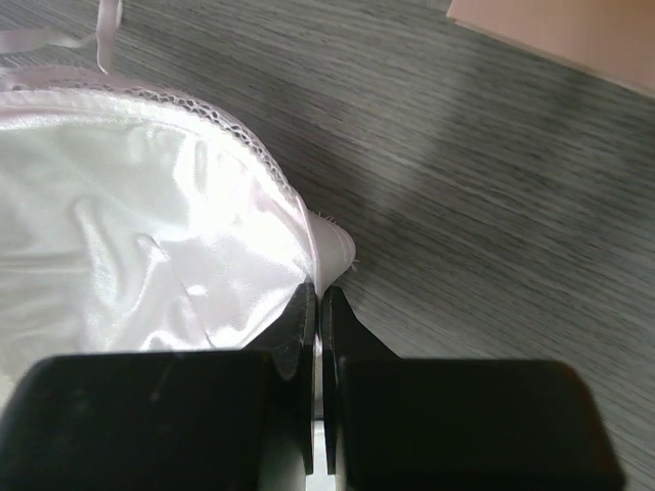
Query: How far do you reckon the point at 358,192 is from the point at 515,70 (centimetres)?
Result: Estimated: 6.3 cm.
Query: Does the point at 424,64 or the point at 358,192 sit farther from the camera?
Result: The point at 358,192 is the more distant one.
Query: Distance to the point at 259,217 exceeds distance to the point at 515,70 by how much (centimetres)?
Result: Estimated 3.8 cm.
Query: At what distance from the camera does the point at 136,347 appear (centimetres)?
Result: It's roughly 18.8 cm from the lens.
Query: Determine whether the point at 473,146 is located at a distance greater than 20 cm from the camera.
Result: No
